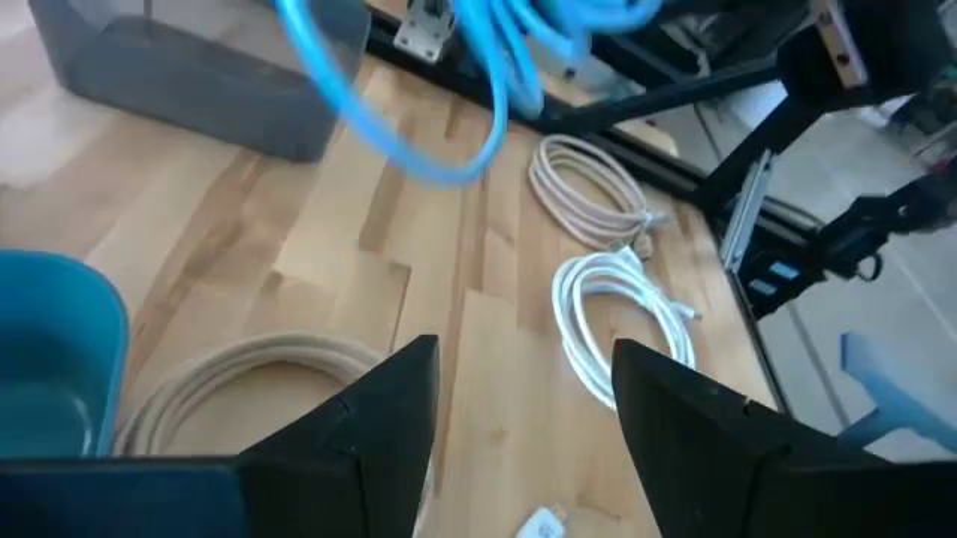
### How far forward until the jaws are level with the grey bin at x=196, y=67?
approximately 9.5in

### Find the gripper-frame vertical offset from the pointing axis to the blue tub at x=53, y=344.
down 1.6in

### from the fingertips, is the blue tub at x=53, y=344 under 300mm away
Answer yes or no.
yes

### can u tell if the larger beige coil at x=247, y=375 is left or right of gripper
left

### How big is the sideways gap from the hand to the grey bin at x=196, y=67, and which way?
left 7.8in

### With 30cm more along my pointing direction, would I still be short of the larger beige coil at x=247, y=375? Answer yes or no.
no

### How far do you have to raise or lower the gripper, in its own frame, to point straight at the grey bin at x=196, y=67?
up 2.9in

